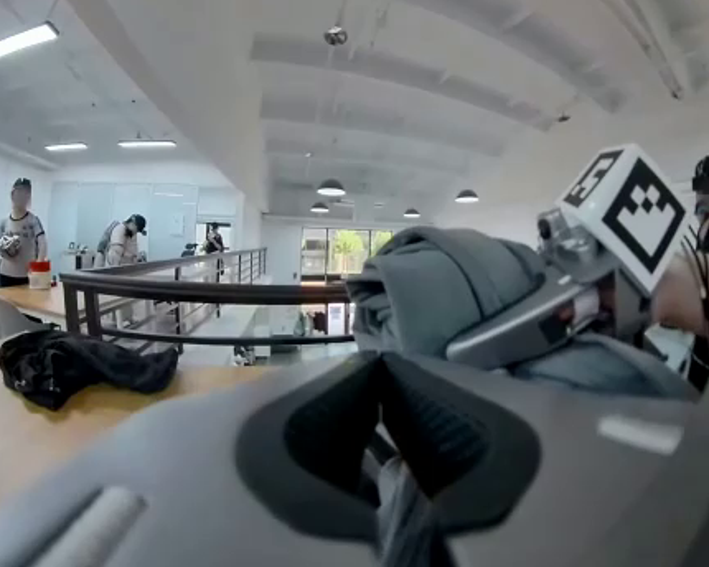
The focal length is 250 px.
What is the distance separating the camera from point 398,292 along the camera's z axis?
16.7 cm

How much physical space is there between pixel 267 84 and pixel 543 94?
4614mm

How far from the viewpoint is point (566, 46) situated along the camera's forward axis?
1512 mm

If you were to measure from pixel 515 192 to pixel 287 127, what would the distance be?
16.967 feet

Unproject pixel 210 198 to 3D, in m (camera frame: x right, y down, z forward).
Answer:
(-3.246, -1.755, 4.929)

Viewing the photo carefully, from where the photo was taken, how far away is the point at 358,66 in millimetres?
2591

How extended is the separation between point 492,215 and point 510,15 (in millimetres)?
4511

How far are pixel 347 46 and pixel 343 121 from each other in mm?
1714

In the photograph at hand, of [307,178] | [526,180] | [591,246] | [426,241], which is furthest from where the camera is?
[307,178]

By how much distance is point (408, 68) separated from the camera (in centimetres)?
267.4

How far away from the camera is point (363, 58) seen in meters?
2.495

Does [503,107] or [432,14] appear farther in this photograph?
[503,107]

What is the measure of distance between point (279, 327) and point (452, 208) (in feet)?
20.417

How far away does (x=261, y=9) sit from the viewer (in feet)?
5.304

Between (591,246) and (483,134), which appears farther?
(483,134)

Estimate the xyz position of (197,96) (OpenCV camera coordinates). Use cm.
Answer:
(-148.8, -160.5, 165.6)

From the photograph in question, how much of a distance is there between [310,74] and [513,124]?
158.93 inches

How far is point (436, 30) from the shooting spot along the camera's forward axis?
6.050 feet

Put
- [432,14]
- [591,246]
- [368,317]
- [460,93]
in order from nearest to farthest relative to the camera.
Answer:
[591,246]
[368,317]
[432,14]
[460,93]

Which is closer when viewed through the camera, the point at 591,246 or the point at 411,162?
the point at 591,246

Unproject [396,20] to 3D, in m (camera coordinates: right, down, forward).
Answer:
(0.423, -2.861, 1.766)

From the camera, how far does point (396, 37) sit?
6.667 ft

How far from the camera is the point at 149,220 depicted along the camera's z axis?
14.837ft
